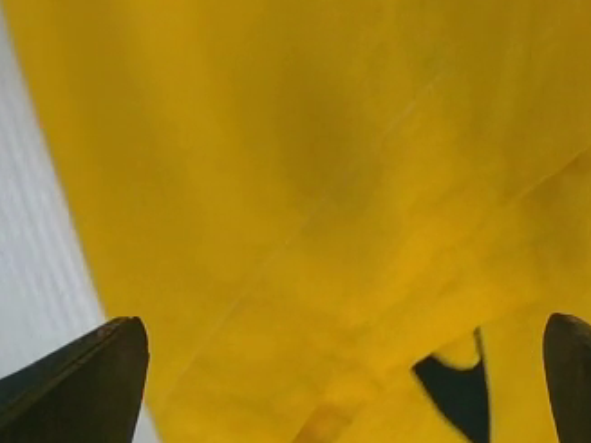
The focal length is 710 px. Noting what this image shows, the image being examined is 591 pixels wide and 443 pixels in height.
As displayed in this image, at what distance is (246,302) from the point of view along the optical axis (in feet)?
0.80

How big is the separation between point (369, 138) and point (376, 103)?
1.1 cm

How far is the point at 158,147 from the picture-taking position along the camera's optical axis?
22.6 cm

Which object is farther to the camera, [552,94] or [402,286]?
[402,286]

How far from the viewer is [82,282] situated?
24.3 centimetres

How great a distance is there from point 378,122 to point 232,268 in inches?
2.72

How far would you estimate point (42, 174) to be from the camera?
0.23 meters

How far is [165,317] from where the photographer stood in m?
0.24

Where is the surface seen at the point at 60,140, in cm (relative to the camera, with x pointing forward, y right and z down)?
(22.6, -7.3, -2.5)

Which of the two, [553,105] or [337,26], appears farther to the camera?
[337,26]

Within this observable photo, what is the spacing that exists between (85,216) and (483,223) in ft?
0.42

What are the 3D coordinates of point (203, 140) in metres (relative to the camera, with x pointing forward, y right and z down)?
(0.225, -0.029, -0.025)

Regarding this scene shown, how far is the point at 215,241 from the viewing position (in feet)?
0.77

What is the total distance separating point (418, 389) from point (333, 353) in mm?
35

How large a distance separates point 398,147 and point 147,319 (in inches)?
4.10

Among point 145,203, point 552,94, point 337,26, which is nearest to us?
point 552,94

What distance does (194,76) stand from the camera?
21.8 cm

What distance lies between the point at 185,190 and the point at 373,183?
0.06 m

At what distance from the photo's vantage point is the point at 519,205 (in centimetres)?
20.3

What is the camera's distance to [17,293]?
24.5 cm

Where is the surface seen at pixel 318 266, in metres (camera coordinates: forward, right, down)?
(0.237, 0.008, 0.015)

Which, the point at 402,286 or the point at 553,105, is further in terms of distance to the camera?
the point at 402,286

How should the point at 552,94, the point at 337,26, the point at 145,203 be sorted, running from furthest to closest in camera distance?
the point at 145,203
the point at 337,26
the point at 552,94
